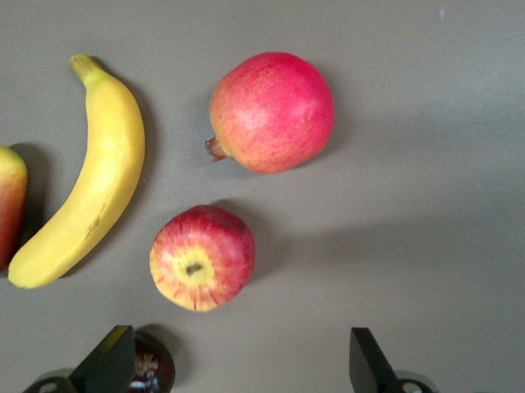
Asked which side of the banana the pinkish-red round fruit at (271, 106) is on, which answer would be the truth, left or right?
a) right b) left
a) right

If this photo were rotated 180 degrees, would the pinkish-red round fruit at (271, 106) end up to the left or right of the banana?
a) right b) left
b) left

